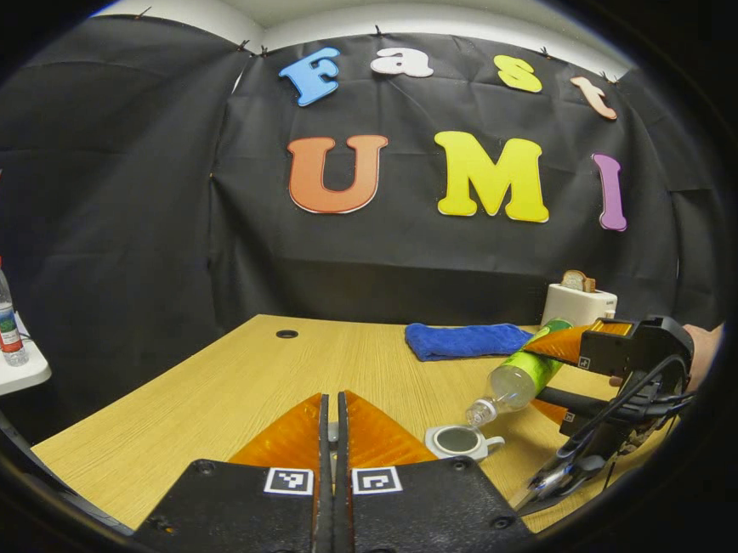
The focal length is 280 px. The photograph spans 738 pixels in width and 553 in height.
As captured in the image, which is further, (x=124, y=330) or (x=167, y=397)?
(x=124, y=330)

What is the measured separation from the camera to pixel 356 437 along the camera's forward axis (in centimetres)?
9.5

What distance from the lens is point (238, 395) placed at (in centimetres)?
32.6

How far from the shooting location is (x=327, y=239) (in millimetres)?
767

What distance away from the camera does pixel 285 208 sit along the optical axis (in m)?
0.779

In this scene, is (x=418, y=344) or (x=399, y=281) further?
(x=399, y=281)

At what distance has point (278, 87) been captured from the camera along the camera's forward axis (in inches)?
30.68

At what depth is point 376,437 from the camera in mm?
96

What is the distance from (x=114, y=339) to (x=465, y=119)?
1279 millimetres

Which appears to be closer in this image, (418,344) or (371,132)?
(418,344)

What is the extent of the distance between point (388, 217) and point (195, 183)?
629 millimetres

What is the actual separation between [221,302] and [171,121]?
743 millimetres

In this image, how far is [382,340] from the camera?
2.084 feet

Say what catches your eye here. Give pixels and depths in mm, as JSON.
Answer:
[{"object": "open teapot", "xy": [460, 442], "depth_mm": 207}, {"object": "blue cloth", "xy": [462, 341], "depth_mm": 559}]

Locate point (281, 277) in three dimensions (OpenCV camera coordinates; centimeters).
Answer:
(-26.4, 0.2, 79.6)

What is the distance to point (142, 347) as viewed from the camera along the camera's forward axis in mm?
562

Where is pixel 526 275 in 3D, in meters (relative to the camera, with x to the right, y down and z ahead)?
(0.450, -0.005, 0.680)

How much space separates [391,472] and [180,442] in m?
0.280
